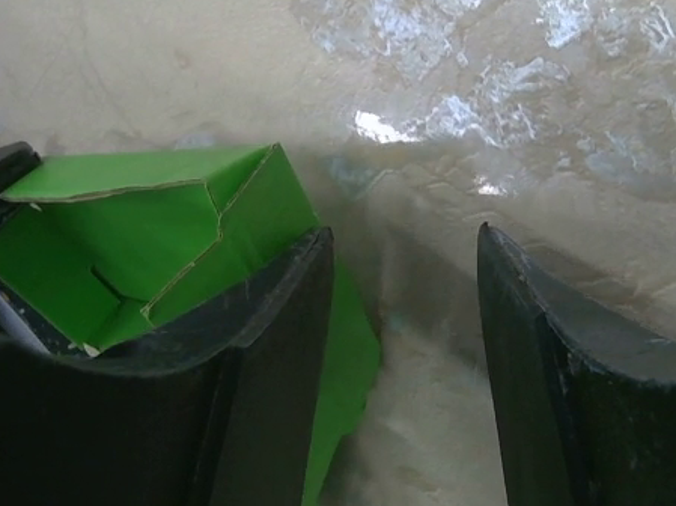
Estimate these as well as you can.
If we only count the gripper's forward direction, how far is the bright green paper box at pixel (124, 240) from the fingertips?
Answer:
Roughly 0.028 m
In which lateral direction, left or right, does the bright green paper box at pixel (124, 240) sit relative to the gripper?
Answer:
Left
